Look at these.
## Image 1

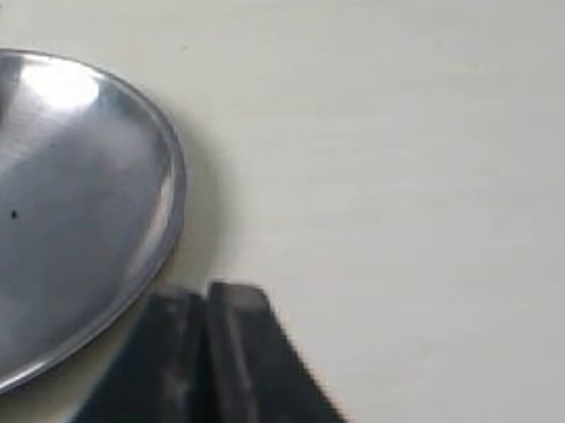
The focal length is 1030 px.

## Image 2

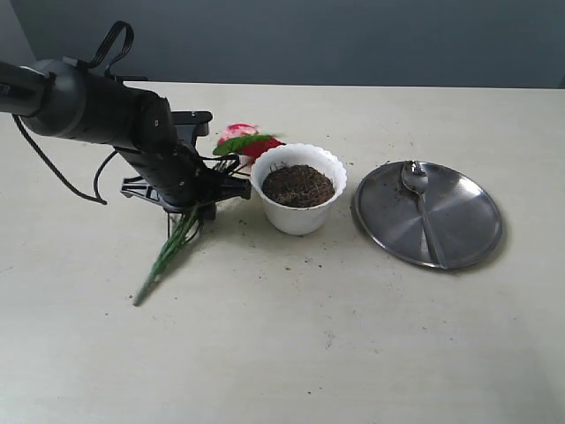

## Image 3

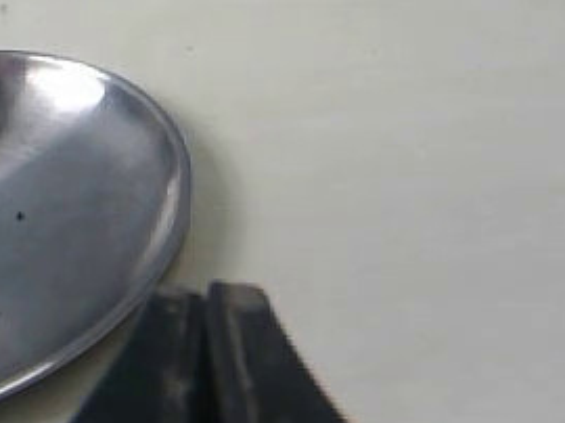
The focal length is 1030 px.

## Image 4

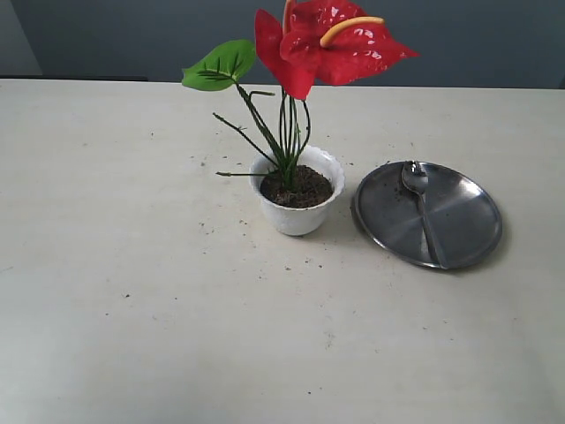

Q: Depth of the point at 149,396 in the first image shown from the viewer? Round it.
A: 9cm
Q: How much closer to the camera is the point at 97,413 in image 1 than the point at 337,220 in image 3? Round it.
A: 31cm
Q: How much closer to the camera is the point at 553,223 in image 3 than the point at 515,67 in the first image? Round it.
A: 7cm
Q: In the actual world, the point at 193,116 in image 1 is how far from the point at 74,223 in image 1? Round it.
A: 8cm
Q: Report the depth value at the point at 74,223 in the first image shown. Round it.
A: 39cm
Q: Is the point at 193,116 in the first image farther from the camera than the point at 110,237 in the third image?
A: yes
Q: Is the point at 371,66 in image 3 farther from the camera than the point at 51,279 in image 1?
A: yes
